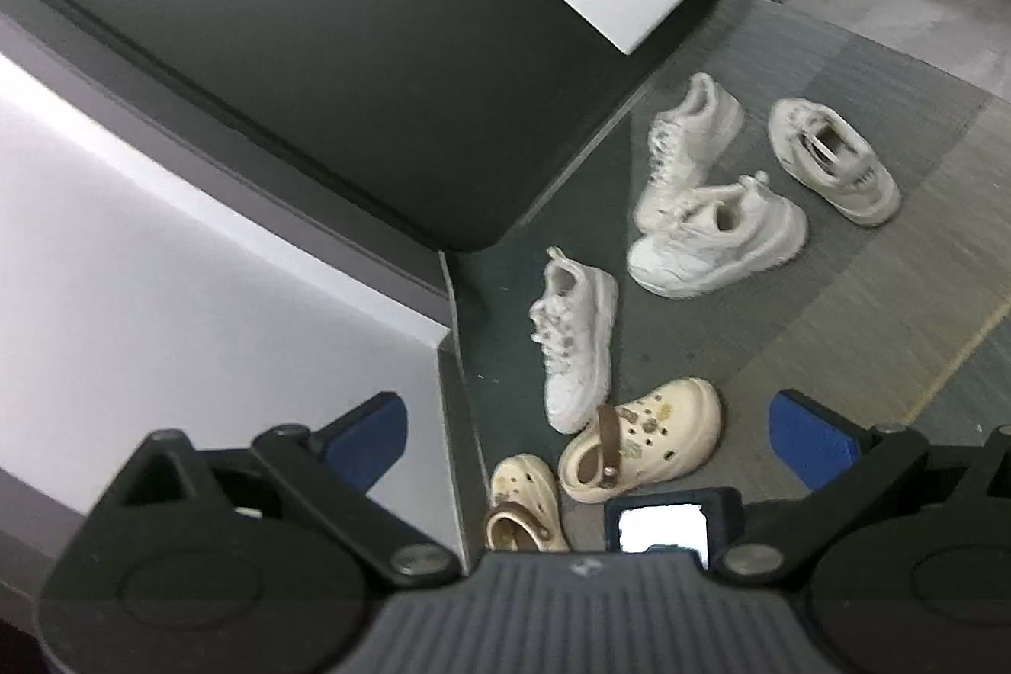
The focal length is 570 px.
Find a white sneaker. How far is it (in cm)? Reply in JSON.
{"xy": [687, 138], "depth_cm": 85.3}
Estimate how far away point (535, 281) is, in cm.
113.5
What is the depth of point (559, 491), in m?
0.802
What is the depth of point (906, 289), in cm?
56.1
